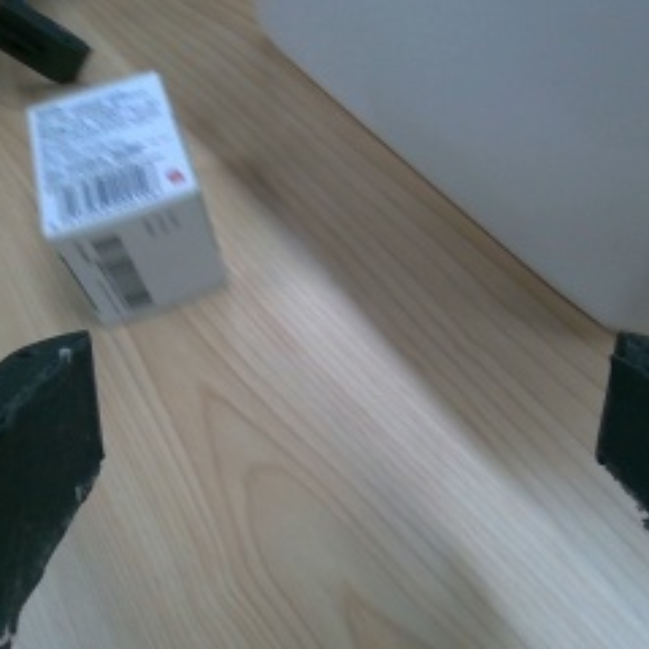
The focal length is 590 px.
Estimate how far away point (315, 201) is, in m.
0.220
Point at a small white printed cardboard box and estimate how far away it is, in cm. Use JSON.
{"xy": [128, 233], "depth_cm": 17.2}
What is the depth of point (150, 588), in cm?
15.5
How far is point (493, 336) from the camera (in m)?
0.182
